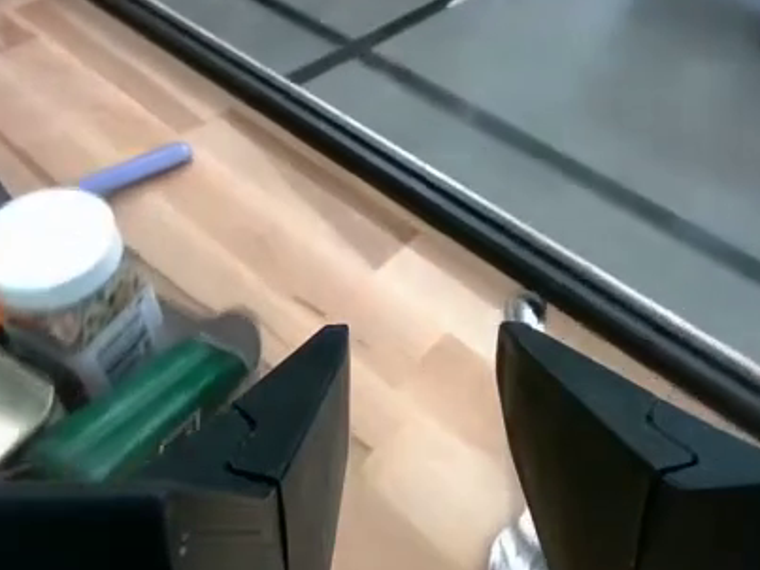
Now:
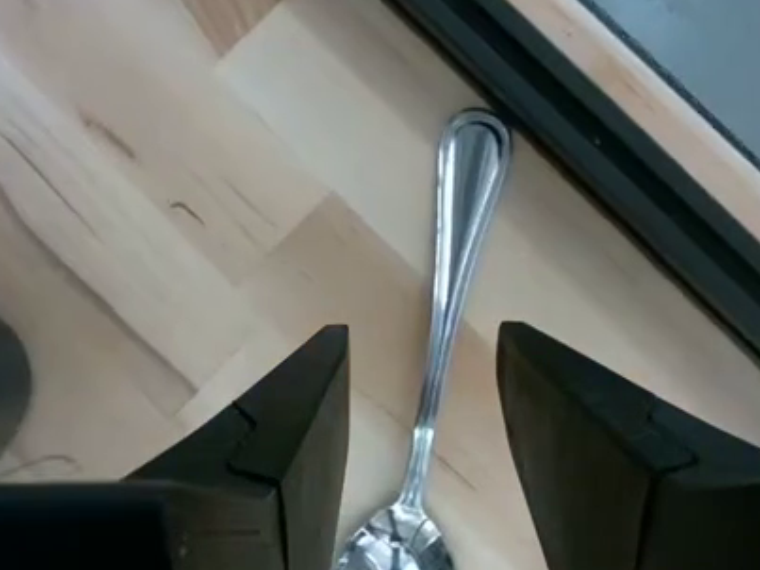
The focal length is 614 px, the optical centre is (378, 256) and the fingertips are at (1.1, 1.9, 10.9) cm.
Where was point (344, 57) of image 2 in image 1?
[444, 270]
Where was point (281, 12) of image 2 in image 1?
[407, 250]
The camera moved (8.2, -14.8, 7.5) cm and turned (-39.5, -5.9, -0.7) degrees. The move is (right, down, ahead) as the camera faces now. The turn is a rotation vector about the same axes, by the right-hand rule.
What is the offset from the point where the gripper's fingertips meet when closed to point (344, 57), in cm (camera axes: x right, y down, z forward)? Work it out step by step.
Match in image 1: (444, 270)
Lens distortion: small
With the camera's turn undone = (444, 270) rotated by (39.5, 5.9, 0.7) degrees = (542, -231)
Shift in y = -231 − 57 = -288 px
Pixels from centre = -231 − 256 = -487 px
Depth = (focal length × move down − pixels from centre × move ahead) ÷ shift = (614 × (-14.8) − (-487) × 7.5) ÷ (-288) = (-9087.2 − (-3652.5)) ÷ (-288) = -5434.7 ÷ (-288) = 18.9 cm
Right of the camera = (x − centre x) × depth ÷ focal length = (344 − 378) × 18.9 ÷ 614 = -1.0 cm
Down from the camera = (y − centre y) × depth ÷ focal length = (57 − 256) × 18.9 ÷ 614 = -6.1 cm
From the fingertips = (right, down, depth) − fingertips = (-1.0, -6.1, 18.9) − (1.1, 1.9, 10.9) = (-2.1, -8.0, 8.0) cm
Between the fingers? no
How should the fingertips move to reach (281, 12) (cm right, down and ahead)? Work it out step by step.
Match in image 1: (407, 250)
Lens distortion: small
With the camera's turn undone = (407, 250) rotated by (39.5, 5.9, 0.7) degrees = (496, -263)
Shift in y = -263 − 12 = -275 px
Pixels from centre = -263 − 256 = -519 px
Depth = (focal length × move down − pixels from centre × move ahead) ÷ shift = (614 × (-14.8) − (-519) × 7.5) ÷ (-275) = (-9087.2 − (-3892.5)) ÷ (-275) = -5194.7 ÷ (-275) = 18.9 cm
Right of the camera = (x − centre x) × depth ÷ focal length = (281 − 378) × 18.9 ÷ 614 = -3.0 cm
Down from the camera = (y − centre y) × depth ÷ focal length = (12 − 256) × 18.9 ÷ 614 = -7.5 cm
From the fingertips = (right, down, depth) − fingertips = (-3.0, -7.5, 18.9) − (1.1, 1.9, 10.9) = (-4.1, -9.4, 8.0) cm
Between the fingers? no
